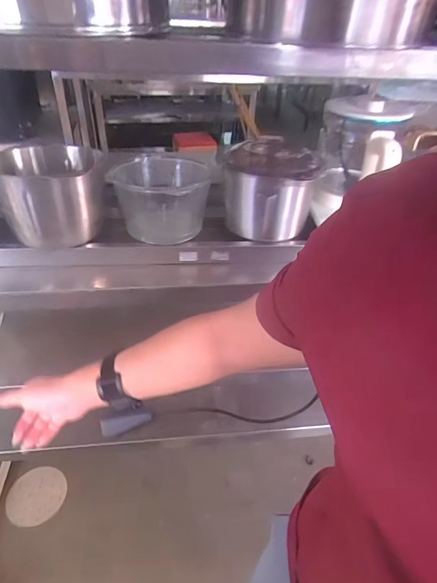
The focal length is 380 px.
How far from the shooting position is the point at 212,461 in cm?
156.3

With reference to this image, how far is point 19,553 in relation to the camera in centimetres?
125.7

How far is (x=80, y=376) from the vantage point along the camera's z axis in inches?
21.14

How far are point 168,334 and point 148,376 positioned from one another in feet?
0.204

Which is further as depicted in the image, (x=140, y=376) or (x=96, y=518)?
(x=96, y=518)

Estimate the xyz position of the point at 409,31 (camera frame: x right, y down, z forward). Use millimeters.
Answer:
(270, -367, 542)

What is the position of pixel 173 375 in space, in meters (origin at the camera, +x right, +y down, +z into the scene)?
(-0.058, 0.109, 0.496)

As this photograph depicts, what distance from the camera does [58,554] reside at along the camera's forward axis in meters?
1.279

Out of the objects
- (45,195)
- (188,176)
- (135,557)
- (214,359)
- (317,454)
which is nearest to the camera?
(214,359)

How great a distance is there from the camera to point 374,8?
524mm

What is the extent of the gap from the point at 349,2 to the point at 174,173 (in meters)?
0.413

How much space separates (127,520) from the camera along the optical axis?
1.394 meters

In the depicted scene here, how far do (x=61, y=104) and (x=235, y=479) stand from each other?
2.380 metres

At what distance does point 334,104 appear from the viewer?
737mm

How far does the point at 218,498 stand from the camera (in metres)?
1.495

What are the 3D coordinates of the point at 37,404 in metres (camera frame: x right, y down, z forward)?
(-0.254, 0.158, 0.538)

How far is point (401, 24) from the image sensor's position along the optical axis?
53.1 cm

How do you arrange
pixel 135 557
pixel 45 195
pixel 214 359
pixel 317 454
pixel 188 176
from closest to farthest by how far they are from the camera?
pixel 214 359
pixel 45 195
pixel 188 176
pixel 135 557
pixel 317 454

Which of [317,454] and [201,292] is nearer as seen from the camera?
[201,292]

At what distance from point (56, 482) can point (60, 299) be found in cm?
109.9

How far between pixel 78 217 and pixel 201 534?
1.259m

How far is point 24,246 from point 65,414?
0.299 m
